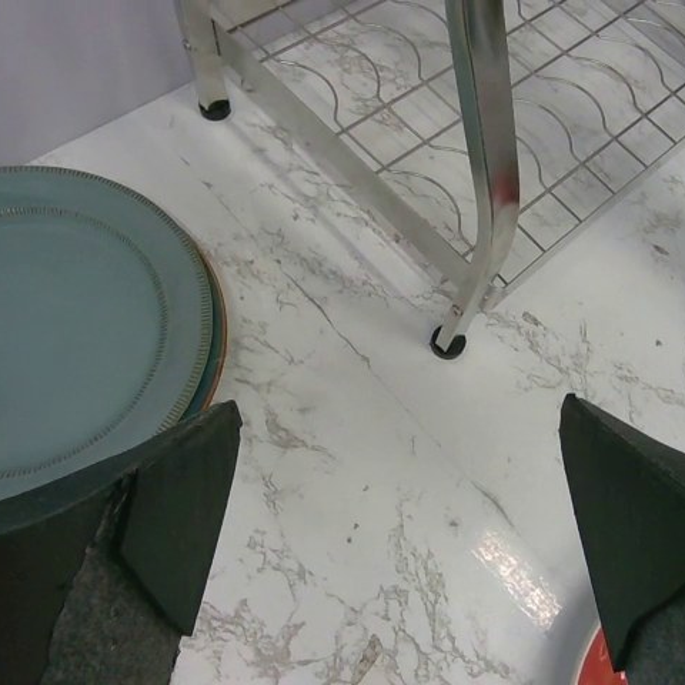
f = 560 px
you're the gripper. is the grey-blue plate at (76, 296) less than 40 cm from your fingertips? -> Yes
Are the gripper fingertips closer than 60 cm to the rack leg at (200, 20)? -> Yes
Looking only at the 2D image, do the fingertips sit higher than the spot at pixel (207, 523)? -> Yes
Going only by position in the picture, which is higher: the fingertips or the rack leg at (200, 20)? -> The rack leg at (200, 20)
